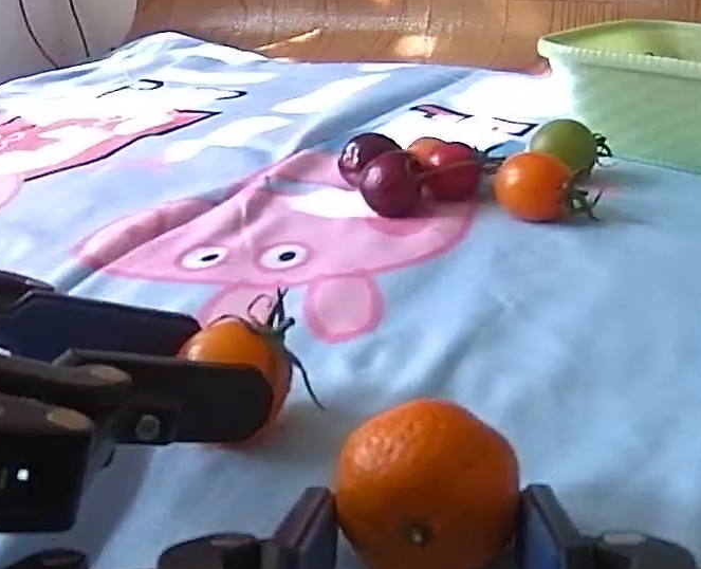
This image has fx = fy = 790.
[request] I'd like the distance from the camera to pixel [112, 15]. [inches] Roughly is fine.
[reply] 32 in.
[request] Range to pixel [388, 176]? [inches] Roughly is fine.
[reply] 12 in.
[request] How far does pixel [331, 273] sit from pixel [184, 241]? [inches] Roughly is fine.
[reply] 3 in.
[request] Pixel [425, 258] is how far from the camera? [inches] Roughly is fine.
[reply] 11 in.
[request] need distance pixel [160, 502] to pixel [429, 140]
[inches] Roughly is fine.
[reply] 9 in.
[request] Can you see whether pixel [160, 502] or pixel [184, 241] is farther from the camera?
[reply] Pixel [184, 241].
